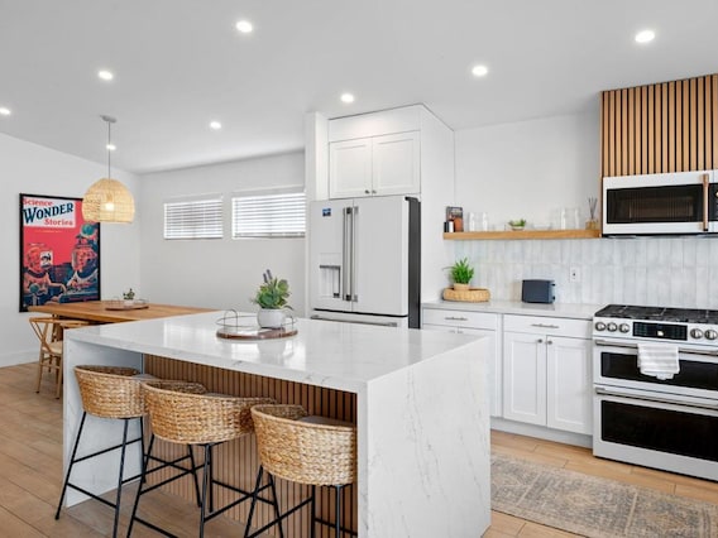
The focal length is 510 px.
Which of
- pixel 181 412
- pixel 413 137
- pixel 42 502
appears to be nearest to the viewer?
pixel 181 412

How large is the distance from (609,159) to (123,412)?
139 inches

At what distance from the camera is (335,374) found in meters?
1.73

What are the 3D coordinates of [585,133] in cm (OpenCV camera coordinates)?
(184, -110, 414)

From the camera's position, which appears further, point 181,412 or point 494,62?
point 494,62

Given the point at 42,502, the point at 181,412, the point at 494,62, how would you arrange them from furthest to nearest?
the point at 494,62 > the point at 42,502 > the point at 181,412

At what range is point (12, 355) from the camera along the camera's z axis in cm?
621

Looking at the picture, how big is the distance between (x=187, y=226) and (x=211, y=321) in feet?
13.5

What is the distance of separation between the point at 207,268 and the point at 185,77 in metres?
3.01

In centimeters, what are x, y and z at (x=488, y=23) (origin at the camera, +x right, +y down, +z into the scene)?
(76, -145, 302)

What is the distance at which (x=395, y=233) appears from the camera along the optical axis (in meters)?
3.94

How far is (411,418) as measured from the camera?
1848 millimetres

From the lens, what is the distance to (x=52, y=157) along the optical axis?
6.50 metres

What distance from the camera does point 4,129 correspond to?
5.89m

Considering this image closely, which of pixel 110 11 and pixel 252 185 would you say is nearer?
pixel 110 11

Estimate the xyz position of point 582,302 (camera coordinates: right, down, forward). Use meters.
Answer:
(1.82, 0.27, 4.17)

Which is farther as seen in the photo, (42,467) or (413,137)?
(413,137)

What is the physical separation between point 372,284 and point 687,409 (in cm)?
225

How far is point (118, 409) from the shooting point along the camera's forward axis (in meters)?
2.47

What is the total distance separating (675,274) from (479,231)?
1.50 metres

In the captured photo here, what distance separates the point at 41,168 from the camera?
640 centimetres

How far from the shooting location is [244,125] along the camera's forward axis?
502cm

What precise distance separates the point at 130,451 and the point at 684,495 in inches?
126
